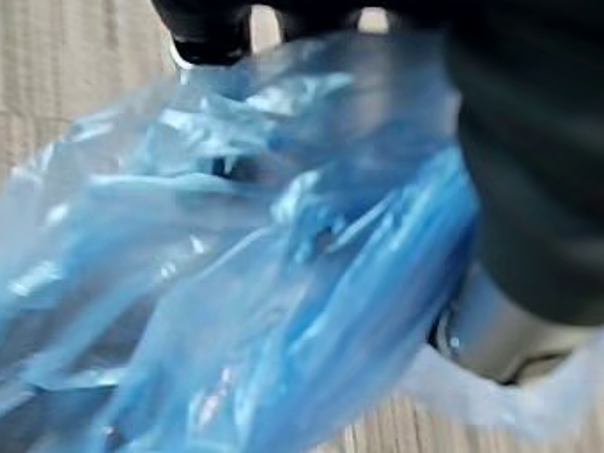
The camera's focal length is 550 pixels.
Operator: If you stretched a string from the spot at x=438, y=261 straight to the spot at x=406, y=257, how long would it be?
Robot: 0.3 inches
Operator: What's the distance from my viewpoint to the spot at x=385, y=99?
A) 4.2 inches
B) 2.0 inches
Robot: A
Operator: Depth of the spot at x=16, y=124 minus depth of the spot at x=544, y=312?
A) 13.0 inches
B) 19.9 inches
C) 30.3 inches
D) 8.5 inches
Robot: B
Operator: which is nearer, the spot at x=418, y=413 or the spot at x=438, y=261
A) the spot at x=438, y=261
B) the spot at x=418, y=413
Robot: A
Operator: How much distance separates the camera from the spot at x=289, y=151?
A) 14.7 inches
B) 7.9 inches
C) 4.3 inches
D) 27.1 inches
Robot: C
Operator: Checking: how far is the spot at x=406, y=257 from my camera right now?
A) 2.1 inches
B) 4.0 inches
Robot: B
